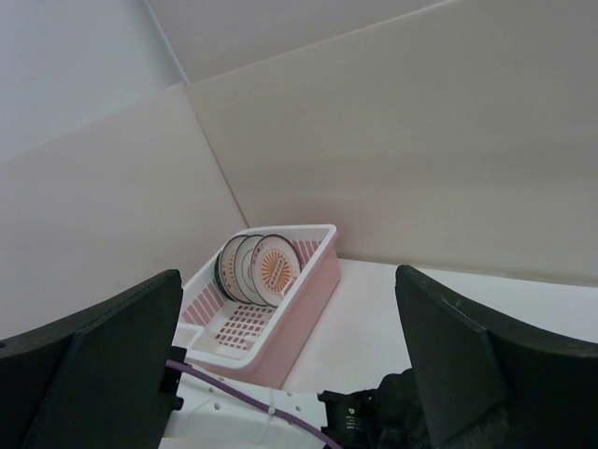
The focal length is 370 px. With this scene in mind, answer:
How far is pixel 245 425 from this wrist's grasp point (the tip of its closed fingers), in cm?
31.8

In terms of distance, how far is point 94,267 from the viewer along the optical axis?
0.836m

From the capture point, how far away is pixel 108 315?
0.312 ft

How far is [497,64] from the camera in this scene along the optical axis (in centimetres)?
57.0

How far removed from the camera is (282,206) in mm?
1050

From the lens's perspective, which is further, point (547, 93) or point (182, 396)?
point (547, 93)

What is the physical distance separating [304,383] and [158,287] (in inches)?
26.02

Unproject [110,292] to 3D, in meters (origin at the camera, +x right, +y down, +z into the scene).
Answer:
(-0.450, 0.154, 0.868)

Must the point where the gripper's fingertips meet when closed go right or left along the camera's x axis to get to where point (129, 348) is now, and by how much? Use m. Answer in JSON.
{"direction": "left", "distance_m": 0.043}

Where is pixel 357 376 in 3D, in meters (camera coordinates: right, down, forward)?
(0.107, 0.281, 0.693)

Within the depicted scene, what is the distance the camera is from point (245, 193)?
111.0 cm

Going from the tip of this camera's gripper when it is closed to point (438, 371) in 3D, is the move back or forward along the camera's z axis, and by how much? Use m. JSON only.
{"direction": "back", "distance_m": 0.046}

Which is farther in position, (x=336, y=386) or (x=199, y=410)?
(x=336, y=386)

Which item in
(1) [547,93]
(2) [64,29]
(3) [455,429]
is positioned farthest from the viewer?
(2) [64,29]

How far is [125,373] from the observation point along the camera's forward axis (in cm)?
10.1

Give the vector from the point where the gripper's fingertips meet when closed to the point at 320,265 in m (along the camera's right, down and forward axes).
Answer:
(0.050, 0.065, 0.682)

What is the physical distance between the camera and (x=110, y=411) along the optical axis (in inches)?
3.65

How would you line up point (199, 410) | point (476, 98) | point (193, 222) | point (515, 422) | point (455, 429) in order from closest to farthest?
point (515, 422) → point (455, 429) → point (199, 410) → point (476, 98) → point (193, 222)

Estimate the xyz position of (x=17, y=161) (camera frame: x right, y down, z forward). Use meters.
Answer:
(-0.549, -0.128, 0.707)

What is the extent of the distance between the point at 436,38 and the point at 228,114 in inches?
21.35

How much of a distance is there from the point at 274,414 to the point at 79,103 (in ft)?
2.540

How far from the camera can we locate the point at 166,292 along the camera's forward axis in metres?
0.132

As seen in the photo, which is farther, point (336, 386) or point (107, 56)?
point (107, 56)

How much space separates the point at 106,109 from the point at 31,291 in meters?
0.428

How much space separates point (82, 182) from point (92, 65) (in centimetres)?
26.8

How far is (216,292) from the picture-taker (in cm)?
94.1

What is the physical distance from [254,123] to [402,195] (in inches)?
15.81
